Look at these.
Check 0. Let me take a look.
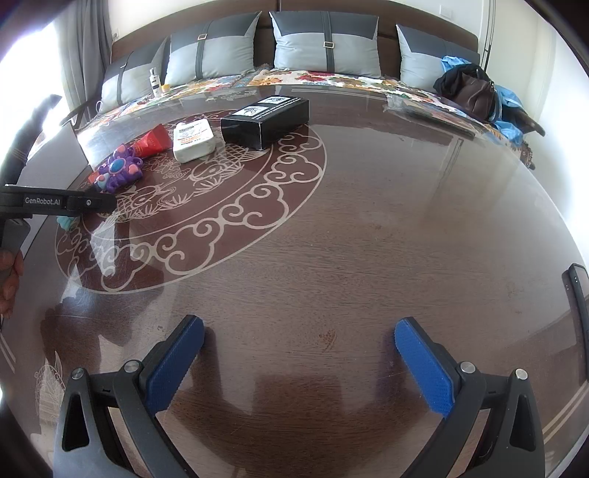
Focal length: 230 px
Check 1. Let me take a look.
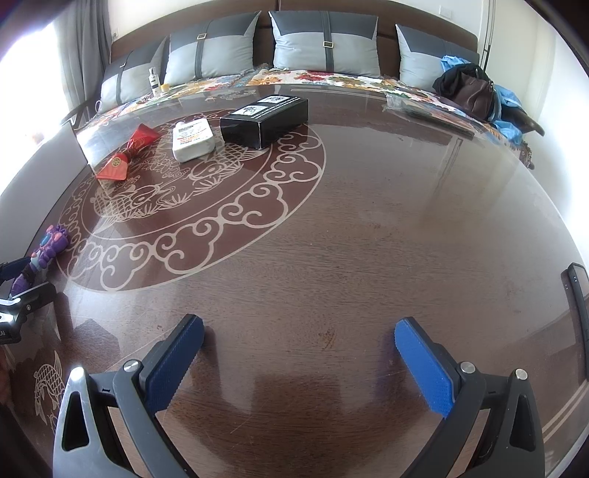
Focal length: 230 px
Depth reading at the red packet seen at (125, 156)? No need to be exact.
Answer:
202 millimetres.
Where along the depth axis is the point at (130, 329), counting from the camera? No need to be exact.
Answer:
107 millimetres.
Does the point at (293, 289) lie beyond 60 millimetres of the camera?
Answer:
Yep.
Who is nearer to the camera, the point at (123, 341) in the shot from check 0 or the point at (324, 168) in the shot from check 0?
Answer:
The point at (123, 341) in the shot from check 0.
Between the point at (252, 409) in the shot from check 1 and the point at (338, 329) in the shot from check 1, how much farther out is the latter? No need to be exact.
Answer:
25 millimetres.
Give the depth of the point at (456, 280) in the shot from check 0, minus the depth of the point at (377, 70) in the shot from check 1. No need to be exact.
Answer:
-721 millimetres.
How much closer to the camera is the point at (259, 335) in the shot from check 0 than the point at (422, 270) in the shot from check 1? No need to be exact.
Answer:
23 millimetres.
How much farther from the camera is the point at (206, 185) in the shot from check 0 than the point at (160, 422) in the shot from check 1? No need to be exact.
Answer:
108 millimetres.
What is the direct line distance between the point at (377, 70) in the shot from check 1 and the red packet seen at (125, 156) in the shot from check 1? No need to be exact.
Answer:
1234 millimetres.
